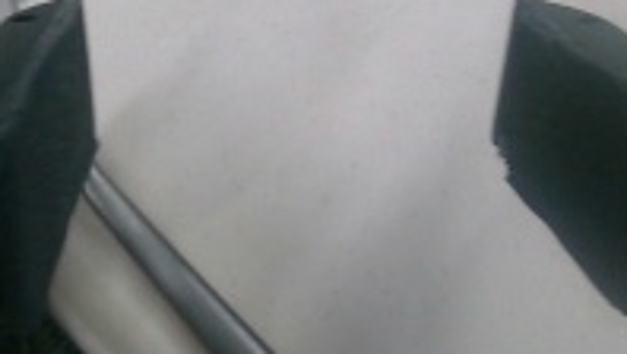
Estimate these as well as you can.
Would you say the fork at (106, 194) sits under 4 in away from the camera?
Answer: No.
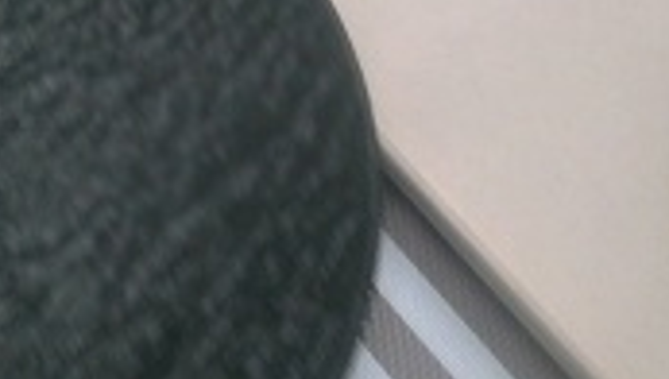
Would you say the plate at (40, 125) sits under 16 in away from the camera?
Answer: Yes.
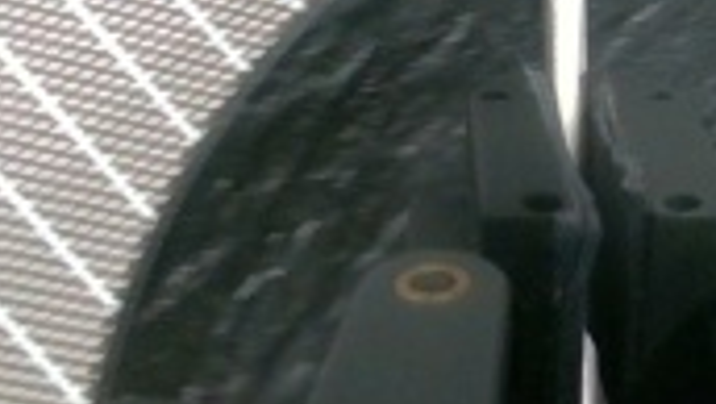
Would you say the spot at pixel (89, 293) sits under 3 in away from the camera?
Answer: No.
